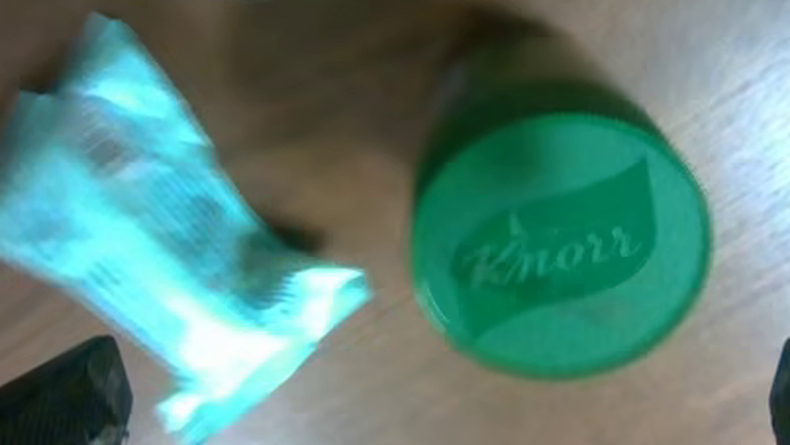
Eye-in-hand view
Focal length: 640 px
Estimate how much forward motion is left before the fingertips draw even with the blue package.
8.9 centimetres

Along the tool's pointing axis, how far past the tip is the green-lidded jar near (561, 234)?
4.4 centimetres

How big is the sideways gap from the hand to the blue package, and which way?
left by 10.0 centimetres

Should you shift left or right to be lined up with the green-lidded jar near (561, 234)?
right

